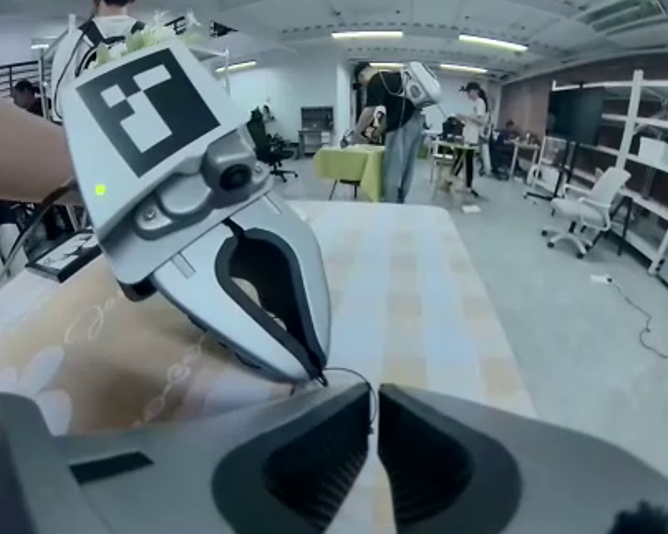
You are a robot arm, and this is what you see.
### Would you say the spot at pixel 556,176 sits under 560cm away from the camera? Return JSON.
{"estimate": true}

